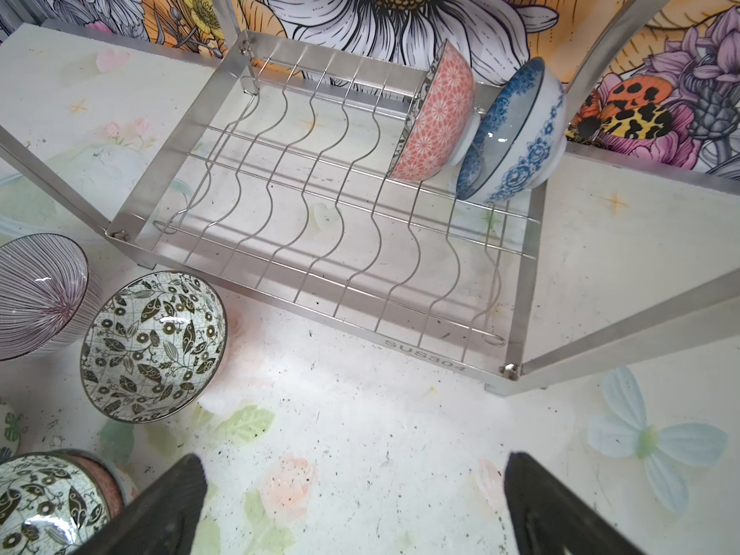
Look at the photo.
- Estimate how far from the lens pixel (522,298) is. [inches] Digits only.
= 10.4
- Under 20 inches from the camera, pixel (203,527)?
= Yep.
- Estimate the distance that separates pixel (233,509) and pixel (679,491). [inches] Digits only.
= 14.7
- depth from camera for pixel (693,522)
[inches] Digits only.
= 10.0
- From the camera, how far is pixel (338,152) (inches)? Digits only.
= 15.6
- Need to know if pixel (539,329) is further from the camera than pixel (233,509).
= Yep.
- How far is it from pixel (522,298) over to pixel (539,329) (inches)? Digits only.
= 2.8
